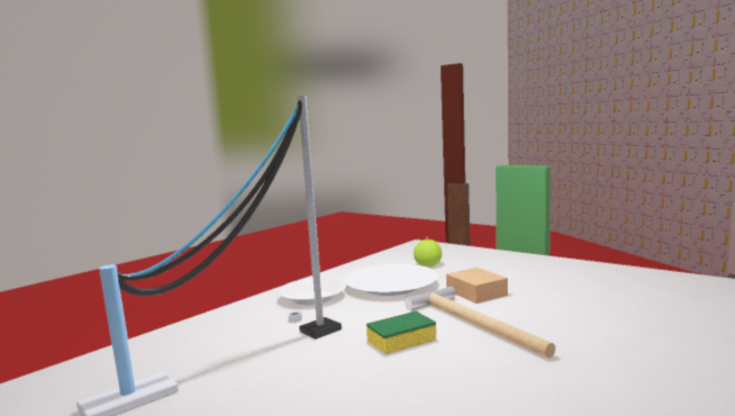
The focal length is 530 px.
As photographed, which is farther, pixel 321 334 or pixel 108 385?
pixel 321 334

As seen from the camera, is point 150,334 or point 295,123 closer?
point 295,123

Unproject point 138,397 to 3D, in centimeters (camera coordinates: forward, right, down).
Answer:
(73.8, -31.8, 26.4)

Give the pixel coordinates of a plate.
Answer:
(307, 290)

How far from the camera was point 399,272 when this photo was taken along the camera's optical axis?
1.28m

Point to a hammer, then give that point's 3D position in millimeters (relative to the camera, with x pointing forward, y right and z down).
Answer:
(480, 319), at (920, 201, 199)

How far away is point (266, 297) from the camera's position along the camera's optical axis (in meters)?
1.19

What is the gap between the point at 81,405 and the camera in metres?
0.72

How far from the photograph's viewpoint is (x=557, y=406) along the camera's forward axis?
2.180 ft

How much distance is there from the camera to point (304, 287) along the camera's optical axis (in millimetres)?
1204

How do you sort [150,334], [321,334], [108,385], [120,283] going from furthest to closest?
[150,334], [321,334], [108,385], [120,283]

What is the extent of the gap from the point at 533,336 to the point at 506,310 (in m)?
0.19

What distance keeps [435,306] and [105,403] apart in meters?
0.59

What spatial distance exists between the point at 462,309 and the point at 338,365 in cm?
27.1

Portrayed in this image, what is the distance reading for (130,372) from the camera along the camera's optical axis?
2.449ft

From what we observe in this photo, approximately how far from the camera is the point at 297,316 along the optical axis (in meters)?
1.02

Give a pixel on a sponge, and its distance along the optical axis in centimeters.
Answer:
[401, 332], 85.9 centimeters

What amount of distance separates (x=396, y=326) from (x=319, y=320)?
0.511 ft

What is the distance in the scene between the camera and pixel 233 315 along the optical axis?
3.553ft

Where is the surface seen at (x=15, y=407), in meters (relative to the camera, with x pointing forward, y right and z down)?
(0.763, -0.502, 0.285)
